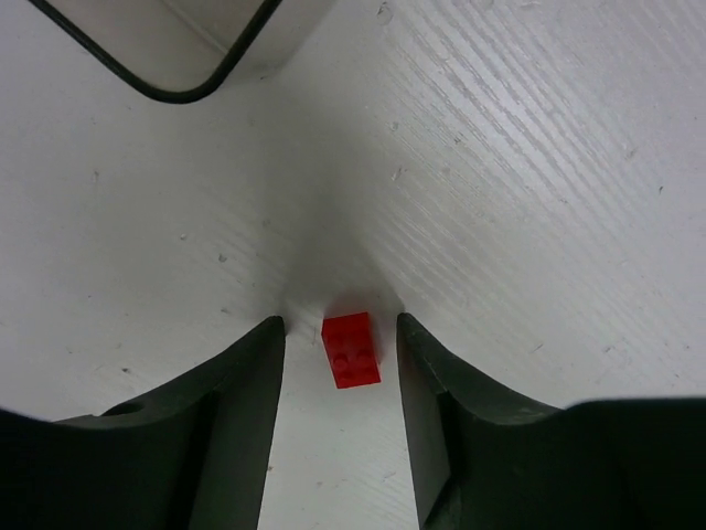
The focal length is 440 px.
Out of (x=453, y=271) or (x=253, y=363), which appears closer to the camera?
(x=253, y=363)

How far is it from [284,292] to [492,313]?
0.072 meters

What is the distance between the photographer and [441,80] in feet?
0.384

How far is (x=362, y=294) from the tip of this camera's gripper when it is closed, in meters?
0.013

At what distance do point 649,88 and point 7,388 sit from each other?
0.241 meters

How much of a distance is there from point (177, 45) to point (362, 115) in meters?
0.052

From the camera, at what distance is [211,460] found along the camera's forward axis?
0.077 m

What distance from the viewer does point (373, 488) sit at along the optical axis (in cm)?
19.1

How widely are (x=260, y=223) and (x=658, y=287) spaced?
0.437ft

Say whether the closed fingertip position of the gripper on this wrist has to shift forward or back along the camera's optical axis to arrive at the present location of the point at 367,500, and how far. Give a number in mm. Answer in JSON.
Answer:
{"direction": "forward", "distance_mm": 46}

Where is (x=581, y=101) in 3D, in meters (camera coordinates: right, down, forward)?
(0.063, -0.046, 0.119)

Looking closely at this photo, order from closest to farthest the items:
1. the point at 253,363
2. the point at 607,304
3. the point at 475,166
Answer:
the point at 253,363 → the point at 475,166 → the point at 607,304

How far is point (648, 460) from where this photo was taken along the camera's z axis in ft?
0.102

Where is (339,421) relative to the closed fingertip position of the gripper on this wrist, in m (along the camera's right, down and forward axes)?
(-0.001, 0.042, 0.024)

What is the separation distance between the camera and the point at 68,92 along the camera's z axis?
0.391 ft

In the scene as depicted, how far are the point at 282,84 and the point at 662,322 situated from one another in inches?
5.87

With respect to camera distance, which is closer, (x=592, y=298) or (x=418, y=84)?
(x=418, y=84)

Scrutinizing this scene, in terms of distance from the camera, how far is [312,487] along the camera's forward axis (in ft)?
0.629

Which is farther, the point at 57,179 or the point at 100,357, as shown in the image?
the point at 100,357

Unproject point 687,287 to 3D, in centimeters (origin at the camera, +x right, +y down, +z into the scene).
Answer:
(11.2, 0.7, 14.5)

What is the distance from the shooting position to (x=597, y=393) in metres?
0.166

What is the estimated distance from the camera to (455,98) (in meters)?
0.119

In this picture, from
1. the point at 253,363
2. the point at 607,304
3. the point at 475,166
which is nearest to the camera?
the point at 253,363

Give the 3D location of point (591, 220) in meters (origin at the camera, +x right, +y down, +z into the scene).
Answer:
(0.074, -0.015, 0.135)

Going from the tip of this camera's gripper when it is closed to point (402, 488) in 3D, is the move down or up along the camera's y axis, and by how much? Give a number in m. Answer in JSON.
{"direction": "down", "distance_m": 0.078}

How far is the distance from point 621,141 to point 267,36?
0.103 metres

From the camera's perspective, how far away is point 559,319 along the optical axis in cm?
15.1
